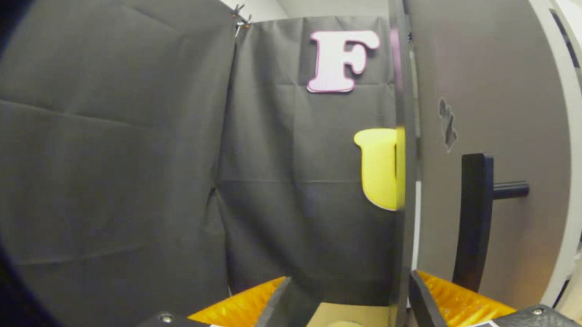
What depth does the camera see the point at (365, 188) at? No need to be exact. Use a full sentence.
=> The depth of the point at (365, 188) is 794 millimetres.
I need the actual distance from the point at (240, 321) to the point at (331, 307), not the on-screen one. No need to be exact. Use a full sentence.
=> The actual distance between the point at (240, 321) and the point at (331, 307) is close to 932 millimetres.
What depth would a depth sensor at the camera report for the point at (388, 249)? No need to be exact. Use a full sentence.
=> The distance between the lens and the point at (388, 249) is 766 millimetres.
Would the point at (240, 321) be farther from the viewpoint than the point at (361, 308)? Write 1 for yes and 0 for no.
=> 0
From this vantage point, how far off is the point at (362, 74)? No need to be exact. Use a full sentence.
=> From the lens, the point at (362, 74) is about 878 millimetres away.
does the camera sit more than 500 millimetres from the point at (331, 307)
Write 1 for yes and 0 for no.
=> 1
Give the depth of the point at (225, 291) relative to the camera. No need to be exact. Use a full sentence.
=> The camera sees the point at (225, 291) at a depth of 833 millimetres.
